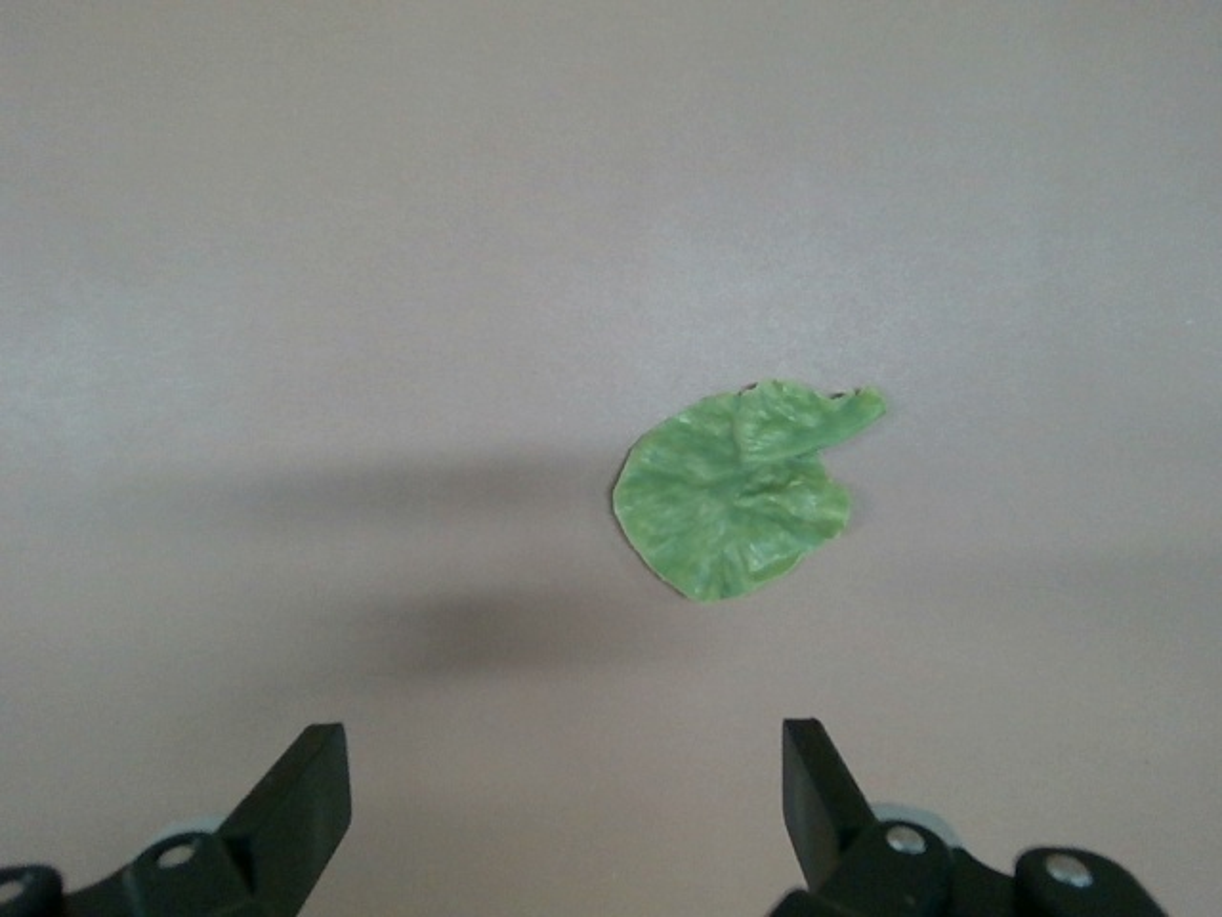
**open gripper how much for the leaf?
[a] 63 millimetres
[b] 96 millimetres
[c] 42 millimetres
[d] 145 millimetres**
b

**Depth of the leaf from the viewer?
[a] 99 millimetres
[b] 50 millimetres
[c] 383 millimetres
[d] 195 millimetres**
c

**Along whichever side is longest, how long is the leaf?
[a] 146 millimetres
[b] 603 millimetres
[c] 376 millimetres
[d] 234 millimetres**
a

